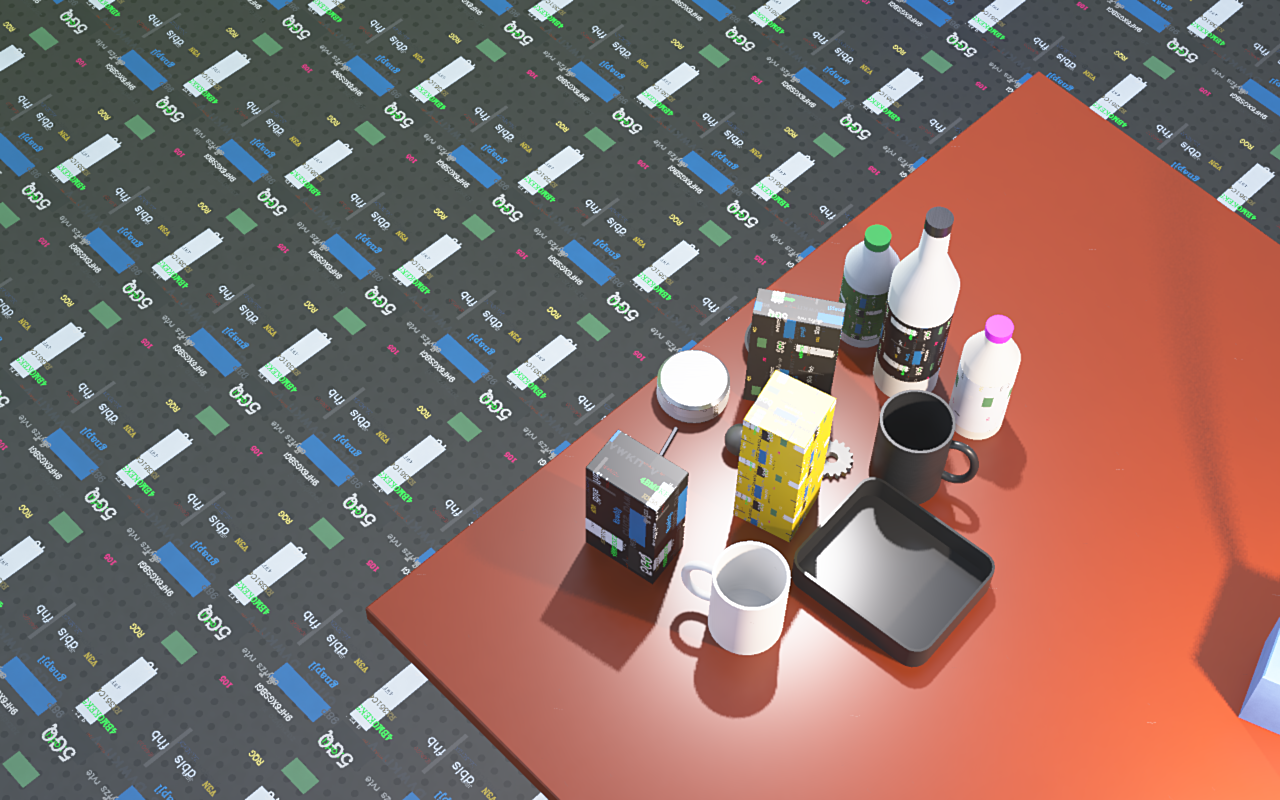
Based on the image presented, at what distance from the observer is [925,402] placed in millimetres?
2425

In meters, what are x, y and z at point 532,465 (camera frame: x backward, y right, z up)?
(-3.342, -0.166, -0.101)

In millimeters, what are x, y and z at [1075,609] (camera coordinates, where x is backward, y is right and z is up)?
(-2394, 482, -232)

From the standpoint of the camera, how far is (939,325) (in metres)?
2.418

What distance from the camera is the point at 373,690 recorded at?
10.264ft

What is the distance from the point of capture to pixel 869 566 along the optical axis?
7.923 feet

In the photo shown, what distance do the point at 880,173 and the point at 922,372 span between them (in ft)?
4.059

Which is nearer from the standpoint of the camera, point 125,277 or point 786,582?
point 786,582

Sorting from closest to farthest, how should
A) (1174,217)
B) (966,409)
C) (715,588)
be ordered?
1. (715,588)
2. (966,409)
3. (1174,217)

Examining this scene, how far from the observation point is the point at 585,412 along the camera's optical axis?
3.398 m

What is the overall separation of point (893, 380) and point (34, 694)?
1386mm

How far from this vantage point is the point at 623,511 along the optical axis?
2.313 meters

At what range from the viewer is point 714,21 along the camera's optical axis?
12.655ft

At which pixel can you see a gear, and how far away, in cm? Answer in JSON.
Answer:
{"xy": [841, 462], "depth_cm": 248.2}

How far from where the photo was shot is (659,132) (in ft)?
12.185

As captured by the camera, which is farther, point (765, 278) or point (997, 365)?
point (765, 278)

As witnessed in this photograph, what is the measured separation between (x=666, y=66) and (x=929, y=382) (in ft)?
4.677

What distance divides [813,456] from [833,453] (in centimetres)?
16.6
